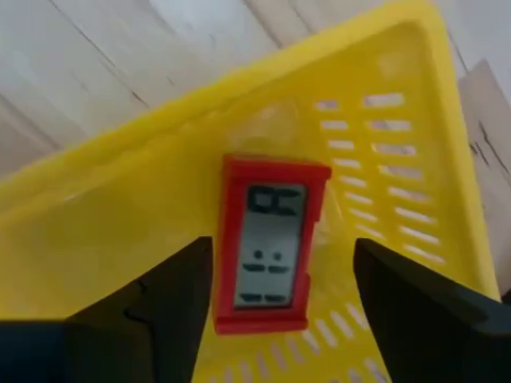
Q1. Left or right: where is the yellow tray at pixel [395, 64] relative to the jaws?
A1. Right

